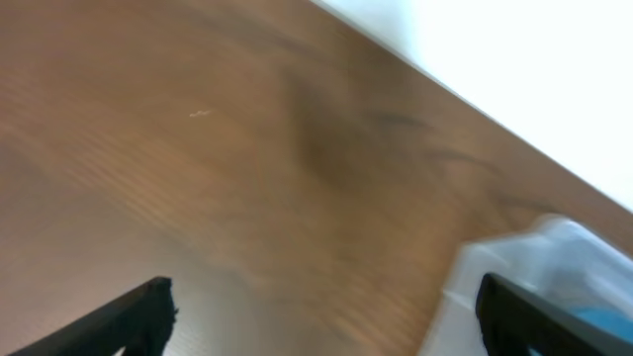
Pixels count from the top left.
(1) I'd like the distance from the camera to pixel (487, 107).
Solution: Looks like 44.0 centimetres.
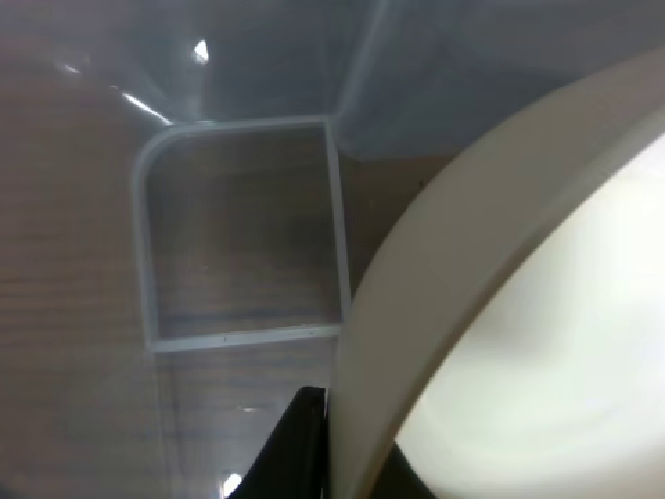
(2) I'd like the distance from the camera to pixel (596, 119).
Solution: Looks like 6.5 centimetres.
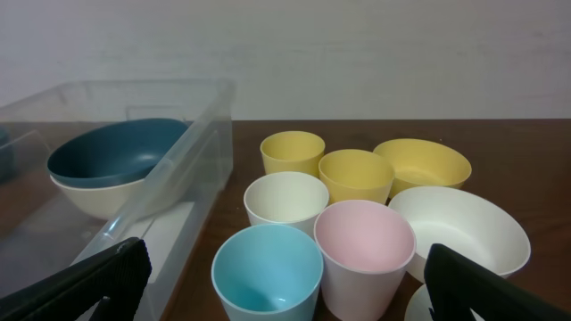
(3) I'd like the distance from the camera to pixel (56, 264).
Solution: Looks like 30.6 centimetres.
